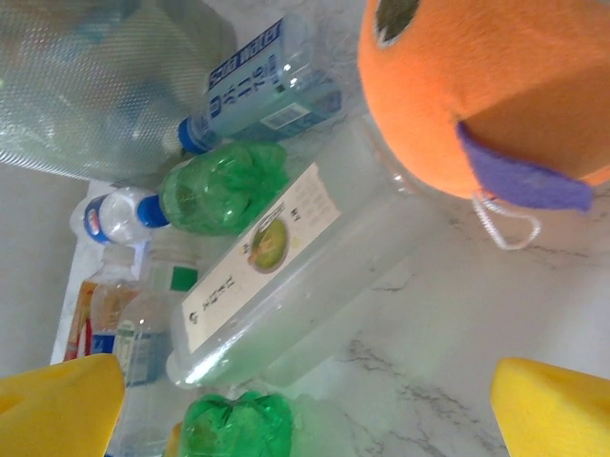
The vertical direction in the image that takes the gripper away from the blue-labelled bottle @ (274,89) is down.
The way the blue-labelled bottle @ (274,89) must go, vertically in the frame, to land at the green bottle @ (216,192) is down.
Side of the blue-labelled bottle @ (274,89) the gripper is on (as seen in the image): right
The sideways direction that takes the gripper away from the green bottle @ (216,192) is right.
